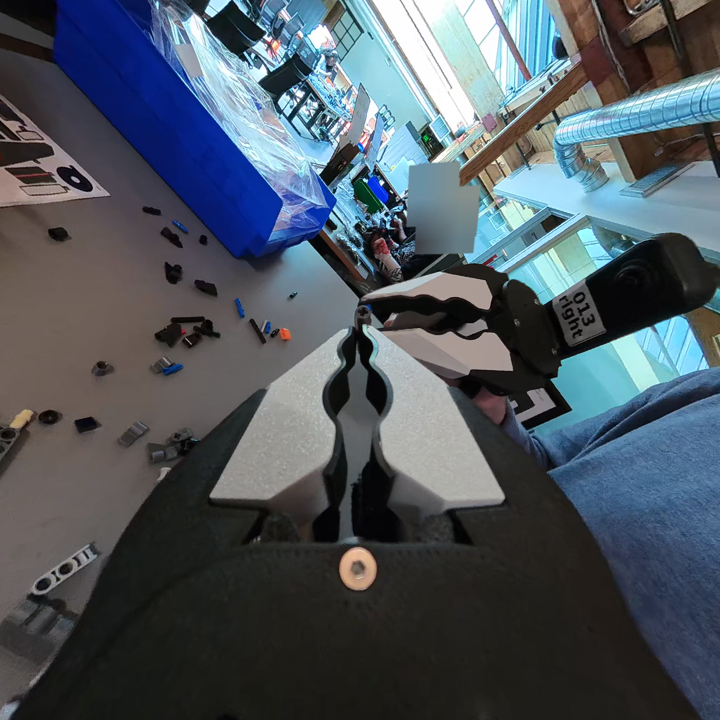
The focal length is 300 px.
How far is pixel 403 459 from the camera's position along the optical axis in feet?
0.235

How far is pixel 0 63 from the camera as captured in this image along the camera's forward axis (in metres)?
0.269

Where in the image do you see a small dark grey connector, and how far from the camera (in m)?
[361,313], 0.147 m

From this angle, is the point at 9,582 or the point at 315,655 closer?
the point at 315,655

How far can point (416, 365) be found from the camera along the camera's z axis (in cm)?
10.5

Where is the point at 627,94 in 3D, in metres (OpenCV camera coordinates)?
(2.595, -2.581, 2.934)

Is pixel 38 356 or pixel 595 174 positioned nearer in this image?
pixel 38 356

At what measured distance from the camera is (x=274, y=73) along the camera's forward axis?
242.6 cm

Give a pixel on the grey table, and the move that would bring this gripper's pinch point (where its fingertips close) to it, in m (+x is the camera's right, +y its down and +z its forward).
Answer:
[77, 296], offset (-0.203, -0.030, 0.065)

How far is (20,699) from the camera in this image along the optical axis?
0.119 metres

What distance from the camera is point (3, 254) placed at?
19.6 centimetres

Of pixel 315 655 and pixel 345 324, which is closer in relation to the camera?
pixel 315 655

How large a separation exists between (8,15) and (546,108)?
416.4cm

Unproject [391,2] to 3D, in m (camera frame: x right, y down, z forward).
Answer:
(0.493, -5.631, 4.757)

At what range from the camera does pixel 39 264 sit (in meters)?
0.209

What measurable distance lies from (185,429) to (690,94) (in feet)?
10.138

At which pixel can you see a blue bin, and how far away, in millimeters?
(175, 116), 312 millimeters

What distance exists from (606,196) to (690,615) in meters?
4.720

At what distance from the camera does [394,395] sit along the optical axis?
0.300 ft

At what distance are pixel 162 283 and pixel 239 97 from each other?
259mm
